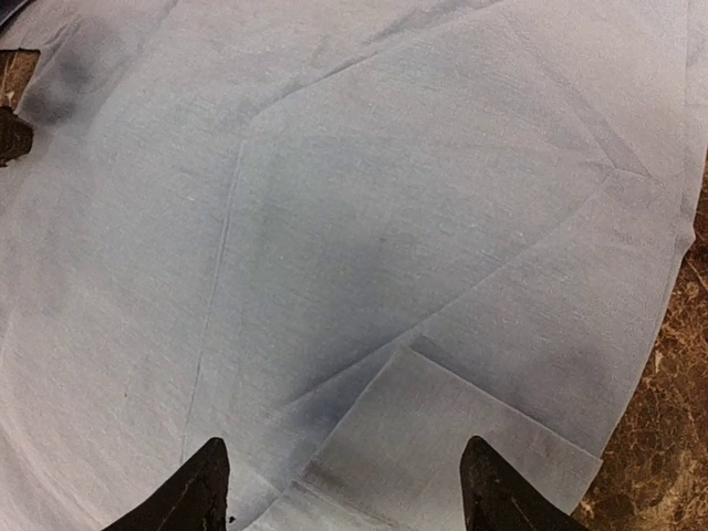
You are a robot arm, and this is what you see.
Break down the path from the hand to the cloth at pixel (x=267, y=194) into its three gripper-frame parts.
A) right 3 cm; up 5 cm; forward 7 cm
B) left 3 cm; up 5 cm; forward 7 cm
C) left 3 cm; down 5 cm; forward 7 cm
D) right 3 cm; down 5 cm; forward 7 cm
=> B
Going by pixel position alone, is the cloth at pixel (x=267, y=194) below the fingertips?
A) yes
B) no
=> B
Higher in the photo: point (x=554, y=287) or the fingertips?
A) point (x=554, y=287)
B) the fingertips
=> A
